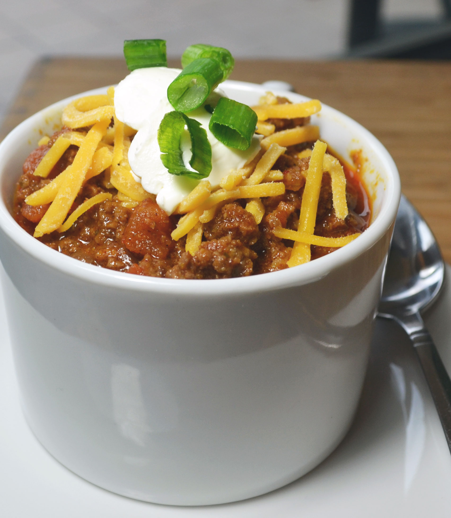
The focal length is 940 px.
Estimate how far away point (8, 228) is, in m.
0.22
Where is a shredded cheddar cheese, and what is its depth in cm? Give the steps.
Pixel: (309, 204)
Edge pixels: (297, 264), (321, 141)
Size in pixels = √((321 - 297)² + (264 - 141)²) = 125 px
Physical size ≈ 3.1 cm
Depth = focal length × physical size / size in pixels = 940 × 3.1 / 125 = 23.3 cm
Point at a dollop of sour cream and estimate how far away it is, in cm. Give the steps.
Pixel: (145, 146)
Edge pixels: (124, 78), (211, 186)
Size in pixels = √((211 - 124)² + (186 - 78)²) = 139 px
Physical size ≈ 3.5 cm
Depth = focal length × physical size / size in pixels = 940 × 3.5 / 139 = 23.7 cm
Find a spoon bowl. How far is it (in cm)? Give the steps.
Pixel: (411, 265)
Edge pixels: (406, 198), (408, 314)
Size in pixels = √((408 - 406)² + (314 - 198)²) = 116 px
Physical size ≈ 3.9 cm
Depth = focal length × physical size / size in pixels = 940 × 3.9 / 116 = 31.6 cm
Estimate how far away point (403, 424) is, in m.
0.26
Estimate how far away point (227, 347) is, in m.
0.21
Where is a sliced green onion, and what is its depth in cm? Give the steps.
Pixel: (174, 150)
Edge pixels: (166, 113), (201, 178)
Size in pixels = √((201 - 166)² + (178 - 113)²) = 74 px
Physical size ≈ 1.8 cm
Depth = focal length × physical size / size in pixels = 940 × 1.8 / 74 = 22.9 cm
